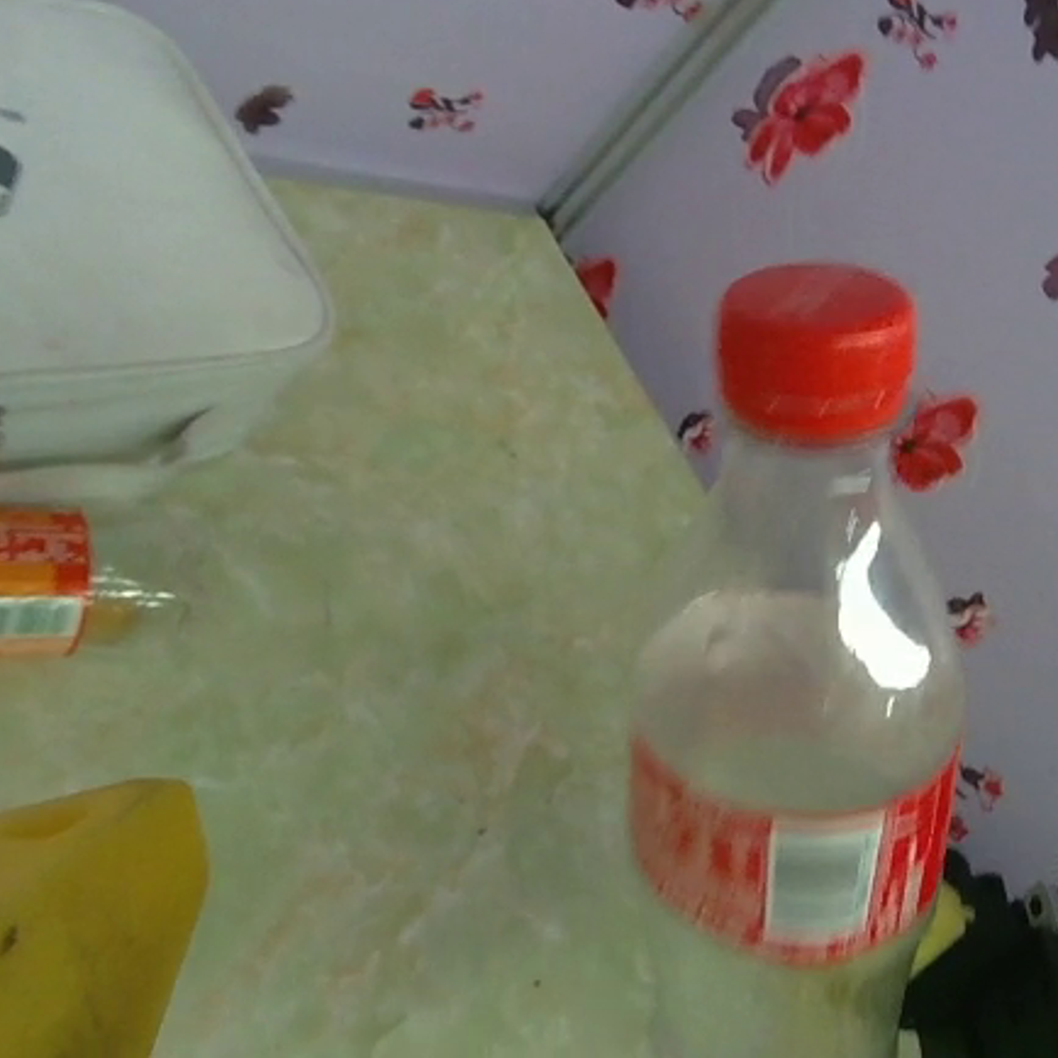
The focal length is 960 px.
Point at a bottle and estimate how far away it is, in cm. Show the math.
Pixel: (800, 691)
Opposite edges: (639, 660), (956, 660)
Apparent size = 956 - 639 = 317 px
True size ≈ 5.8 cm
Depth = focal length · true size / apparent size = 960 · 5.8 / 317 = 17.6 cm
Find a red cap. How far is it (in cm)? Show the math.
Pixel: (815, 337)
Opposite edges: (717, 353), (912, 353)
Apparent size = 912 - 717 = 195 px
True size ≈ 2.9 cm
Depth = focal length · true size / apparent size = 960 · 2.9 / 195 = 14.3 cm
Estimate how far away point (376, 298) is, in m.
0.631
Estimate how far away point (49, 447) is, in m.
0.365
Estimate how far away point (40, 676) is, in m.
0.371
